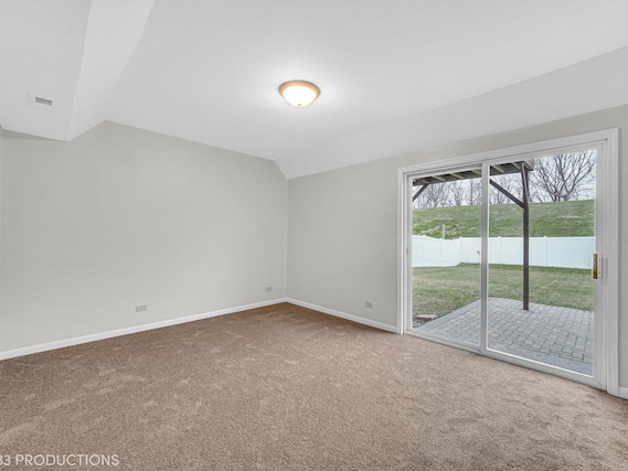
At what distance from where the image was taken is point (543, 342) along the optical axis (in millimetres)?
2613

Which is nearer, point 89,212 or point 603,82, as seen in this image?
point 603,82

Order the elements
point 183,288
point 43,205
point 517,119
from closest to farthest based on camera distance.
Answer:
point 517,119, point 43,205, point 183,288

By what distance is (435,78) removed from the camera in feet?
7.58

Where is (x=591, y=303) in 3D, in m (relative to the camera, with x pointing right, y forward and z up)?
(2.34, 2.34, -0.58)

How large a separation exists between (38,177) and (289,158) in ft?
9.91

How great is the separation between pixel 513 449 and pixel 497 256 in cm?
177

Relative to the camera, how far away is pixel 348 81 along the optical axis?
7.91 feet

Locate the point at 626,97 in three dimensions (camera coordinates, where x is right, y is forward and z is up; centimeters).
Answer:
(230, 203, 101)

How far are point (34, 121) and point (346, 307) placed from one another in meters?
3.91

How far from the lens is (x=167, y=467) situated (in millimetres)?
1549

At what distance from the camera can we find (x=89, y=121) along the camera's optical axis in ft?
9.97

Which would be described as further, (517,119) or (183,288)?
(183,288)

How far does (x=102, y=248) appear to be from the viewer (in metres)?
3.39

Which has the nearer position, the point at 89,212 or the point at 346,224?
the point at 89,212

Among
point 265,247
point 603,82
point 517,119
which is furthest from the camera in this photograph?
point 265,247

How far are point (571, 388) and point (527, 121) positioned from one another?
2.26 meters

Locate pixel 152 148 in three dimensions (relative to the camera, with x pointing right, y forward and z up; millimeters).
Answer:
(-2021, 3742, 1100)

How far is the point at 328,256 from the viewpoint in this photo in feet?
14.7

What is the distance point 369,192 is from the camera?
12.9ft

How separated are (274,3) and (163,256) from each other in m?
3.21

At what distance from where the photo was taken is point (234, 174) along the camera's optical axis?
4.51 metres

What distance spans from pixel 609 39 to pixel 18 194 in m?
4.97
